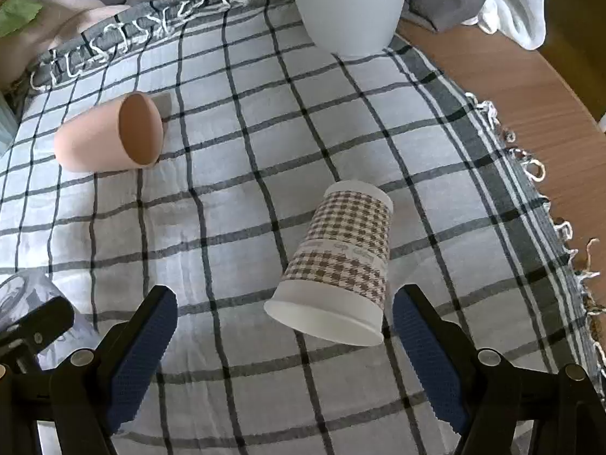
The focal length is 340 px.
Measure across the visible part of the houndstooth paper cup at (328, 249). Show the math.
Actual span ~ 10.4 cm
Endpoints: (322, 338), (334, 184)
Span in the image = sqrt((334 - 322)**2 + (338 - 184)**2) = 154 px
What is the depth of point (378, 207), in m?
0.206
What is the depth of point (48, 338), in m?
0.119
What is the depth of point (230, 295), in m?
0.242
